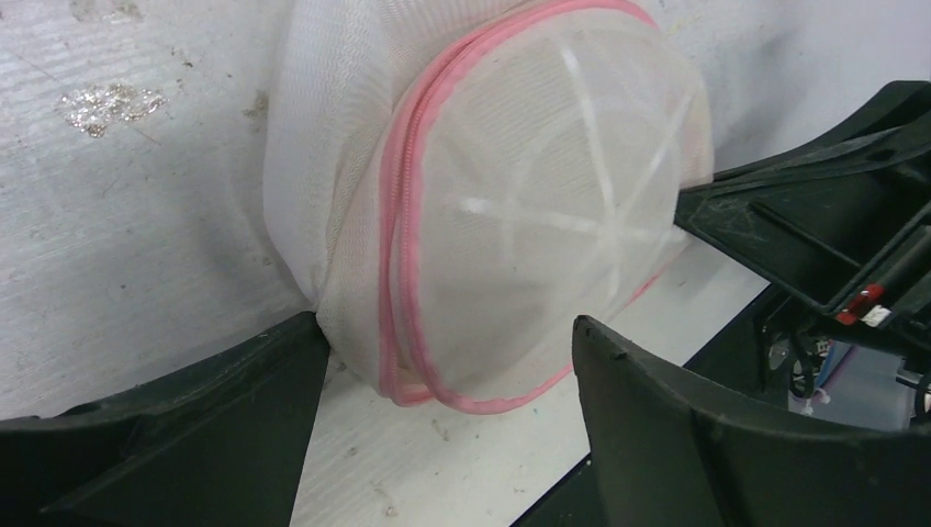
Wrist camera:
(1) Which way should the end effector shift to line up with the laundry bag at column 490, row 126, left or right?
Solution: right
(2) Camera distance of the laundry bag, in centimetres? Digits only.
Solution: 14.4
